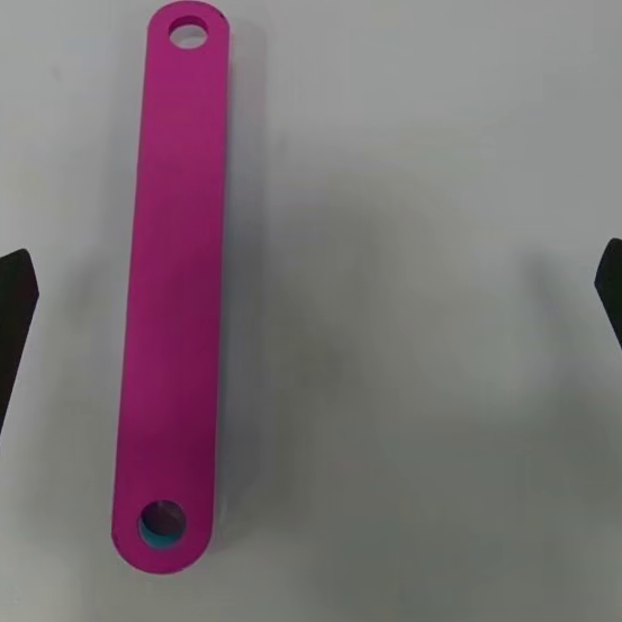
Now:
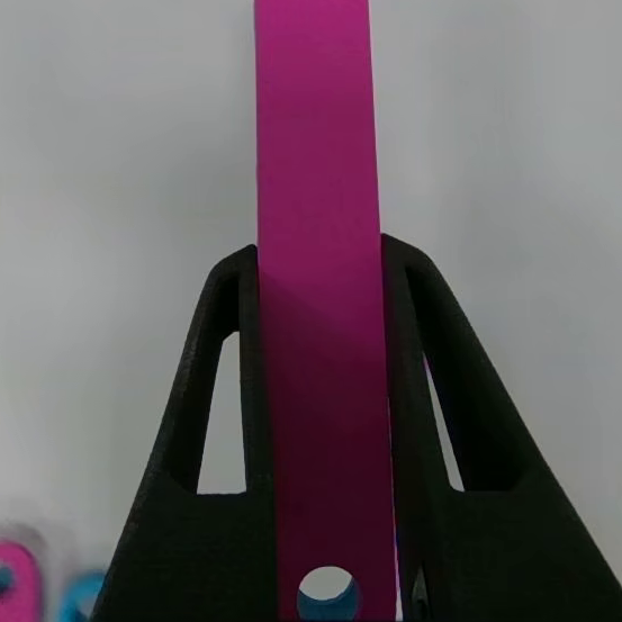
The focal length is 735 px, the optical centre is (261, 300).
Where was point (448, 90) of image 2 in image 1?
out of view
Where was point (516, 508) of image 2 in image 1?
on the gripper
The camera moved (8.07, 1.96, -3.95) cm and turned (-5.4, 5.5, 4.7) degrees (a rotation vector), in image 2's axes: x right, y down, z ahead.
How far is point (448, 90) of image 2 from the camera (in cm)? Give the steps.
Same point in image 1: out of view, so can't triangulate
Depth by eye ≈ 22.9 cm
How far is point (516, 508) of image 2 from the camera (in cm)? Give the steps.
Same point in image 1: it moves with the camera, so can't triangulate
Depth by eye ≈ 8.2 cm
